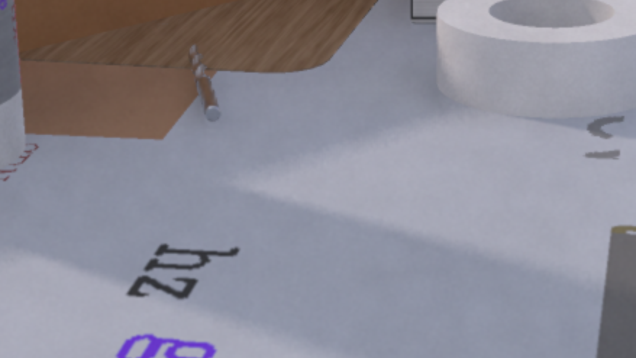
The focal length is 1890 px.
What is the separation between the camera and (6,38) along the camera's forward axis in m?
0.429

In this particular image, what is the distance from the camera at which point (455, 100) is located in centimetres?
47.4

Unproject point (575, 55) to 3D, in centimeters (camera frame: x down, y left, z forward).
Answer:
(-3.0, -6.2, 45.4)

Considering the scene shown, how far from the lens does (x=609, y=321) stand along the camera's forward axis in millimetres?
349

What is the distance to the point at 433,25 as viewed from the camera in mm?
540

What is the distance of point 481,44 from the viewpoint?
0.461 m

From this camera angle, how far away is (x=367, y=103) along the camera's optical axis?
0.474 meters

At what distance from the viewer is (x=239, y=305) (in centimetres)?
35.9

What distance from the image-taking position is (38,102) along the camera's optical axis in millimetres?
480

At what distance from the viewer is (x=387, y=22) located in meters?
0.544
